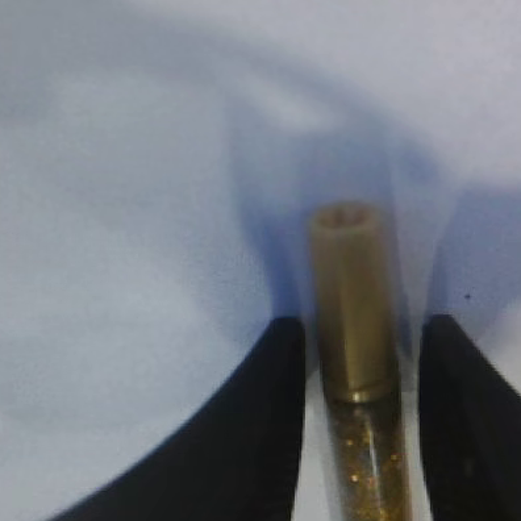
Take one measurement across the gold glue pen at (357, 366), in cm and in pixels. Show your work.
Physical size ≈ 1.3 cm
Edge pixels: (322, 370), (396, 363)
Size in the image = √((396 − 322)² + (370 − 363)²) = 74 px
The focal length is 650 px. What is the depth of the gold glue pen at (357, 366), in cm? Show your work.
Distance = focal length × physical size ÷ size in the image = 650 × 1.3 ÷ 74 = 11.4 cm
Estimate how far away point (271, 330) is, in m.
0.111
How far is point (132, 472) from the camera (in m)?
0.071
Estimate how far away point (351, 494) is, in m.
0.122
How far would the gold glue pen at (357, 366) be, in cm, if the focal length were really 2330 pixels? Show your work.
Distance = focal length × physical size ÷ size in the image = 2330 × 1.3 ÷ 74 = 40.9 cm
